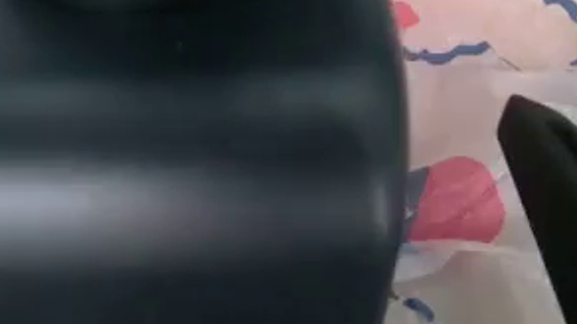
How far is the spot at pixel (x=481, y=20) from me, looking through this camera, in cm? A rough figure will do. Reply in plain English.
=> Relative to the camera, the spot at pixel (x=481, y=20) sits at a depth of 19 cm.
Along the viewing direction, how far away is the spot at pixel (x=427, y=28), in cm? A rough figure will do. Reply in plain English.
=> In camera coordinates, the spot at pixel (x=427, y=28) has a depth of 19 cm.
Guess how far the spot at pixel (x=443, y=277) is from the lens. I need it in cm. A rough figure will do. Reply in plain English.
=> The depth of the spot at pixel (x=443, y=277) is 15 cm.
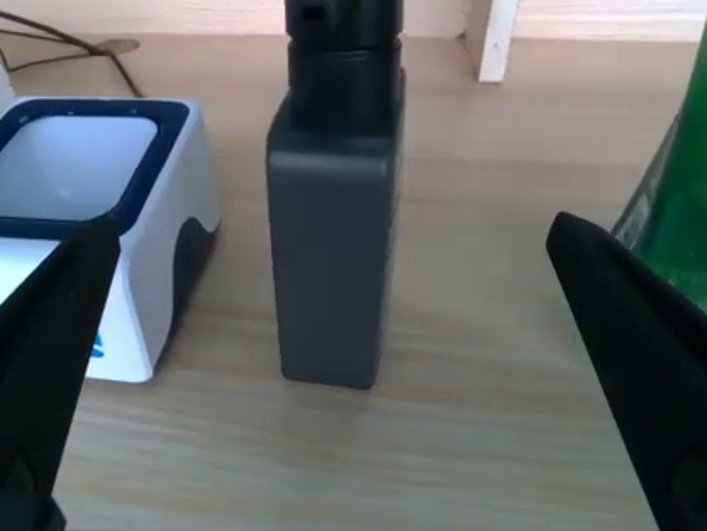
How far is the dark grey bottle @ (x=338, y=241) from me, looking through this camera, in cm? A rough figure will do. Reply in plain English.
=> Relative to the camera, the dark grey bottle @ (x=338, y=241) sits at a depth of 16 cm.
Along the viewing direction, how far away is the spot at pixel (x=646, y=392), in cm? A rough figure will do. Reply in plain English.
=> In camera coordinates, the spot at pixel (x=646, y=392) has a depth of 9 cm.
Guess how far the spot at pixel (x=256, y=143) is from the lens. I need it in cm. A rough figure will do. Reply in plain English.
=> The depth of the spot at pixel (x=256, y=143) is 36 cm.
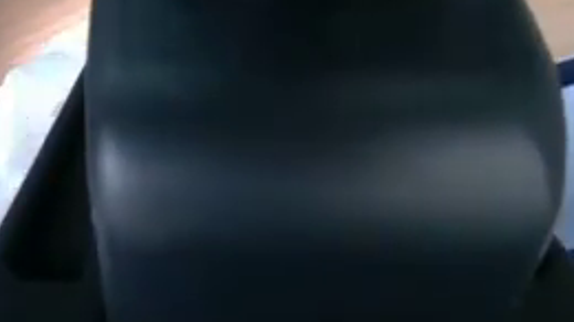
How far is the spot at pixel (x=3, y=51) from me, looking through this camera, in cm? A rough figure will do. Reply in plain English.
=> Relative to the camera, the spot at pixel (x=3, y=51) sits at a depth of 74 cm.
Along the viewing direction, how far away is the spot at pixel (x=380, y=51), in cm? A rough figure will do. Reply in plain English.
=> In camera coordinates, the spot at pixel (x=380, y=51) has a depth of 6 cm.
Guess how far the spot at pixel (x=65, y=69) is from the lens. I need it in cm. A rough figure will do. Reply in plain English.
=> The depth of the spot at pixel (x=65, y=69) is 42 cm.
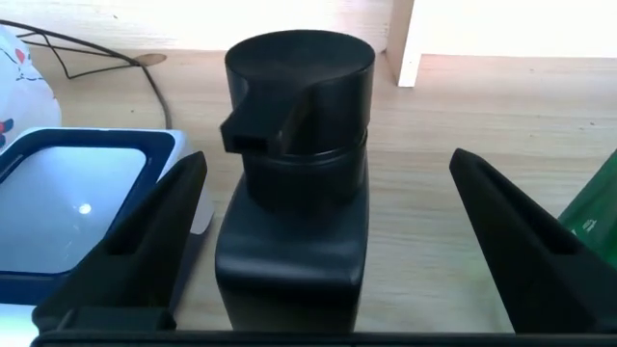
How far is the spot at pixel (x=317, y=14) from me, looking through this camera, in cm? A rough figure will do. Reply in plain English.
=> Relative to the camera, the spot at pixel (x=317, y=14) sits at a depth of 40 cm.
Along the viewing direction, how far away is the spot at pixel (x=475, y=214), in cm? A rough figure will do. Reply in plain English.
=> In camera coordinates, the spot at pixel (x=475, y=214) has a depth of 11 cm.
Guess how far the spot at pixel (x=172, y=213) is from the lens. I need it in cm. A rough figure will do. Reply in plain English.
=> The depth of the spot at pixel (x=172, y=213) is 9 cm.
